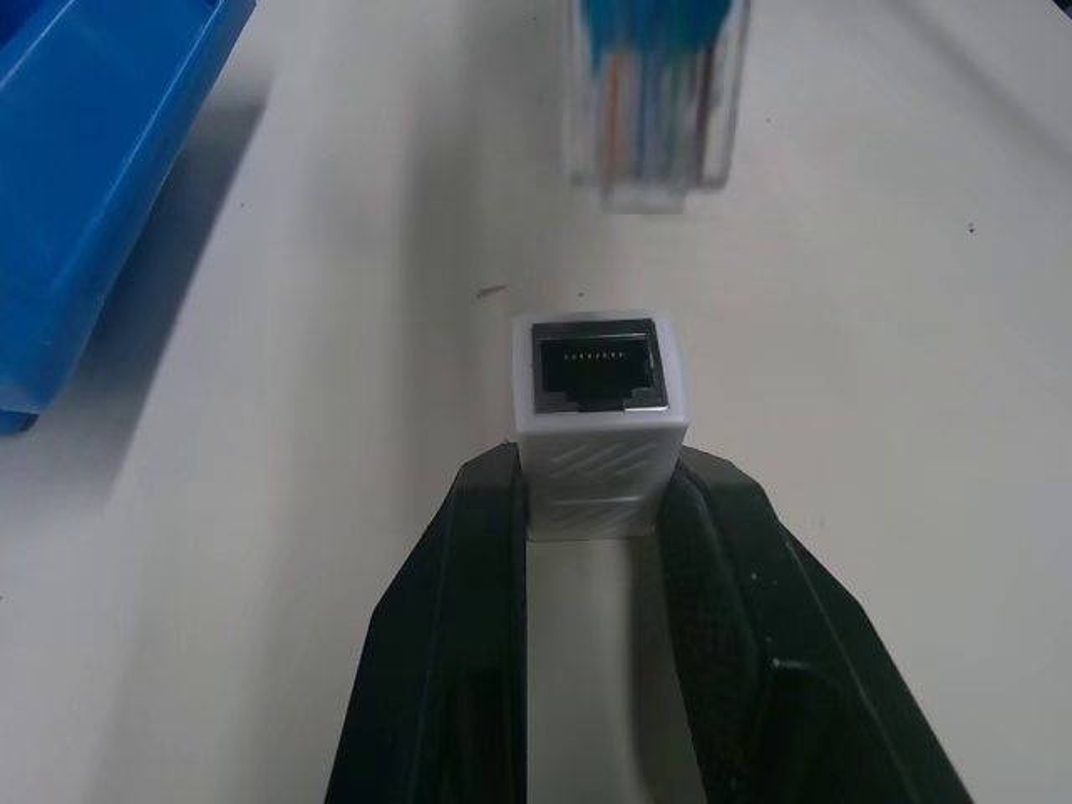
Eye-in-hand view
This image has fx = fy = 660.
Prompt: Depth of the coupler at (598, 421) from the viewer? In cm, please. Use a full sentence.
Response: The camera sees the coupler at (598, 421) at a depth of 7.9 cm.

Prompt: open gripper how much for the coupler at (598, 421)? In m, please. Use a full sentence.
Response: The coupler at (598, 421) is approximately 0.020 m in width.

